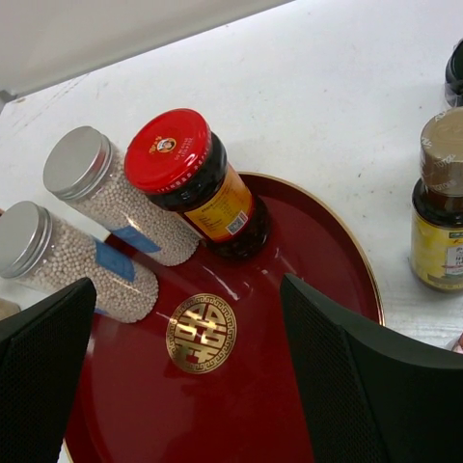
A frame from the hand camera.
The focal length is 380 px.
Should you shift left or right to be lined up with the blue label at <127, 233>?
left
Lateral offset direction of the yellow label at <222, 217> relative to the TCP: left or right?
right
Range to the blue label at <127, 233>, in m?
0.319
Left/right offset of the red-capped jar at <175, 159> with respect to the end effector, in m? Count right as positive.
-0.010
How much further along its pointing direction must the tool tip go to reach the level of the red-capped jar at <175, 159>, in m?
0.112
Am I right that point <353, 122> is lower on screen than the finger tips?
no
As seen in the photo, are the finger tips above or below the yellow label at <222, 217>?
below
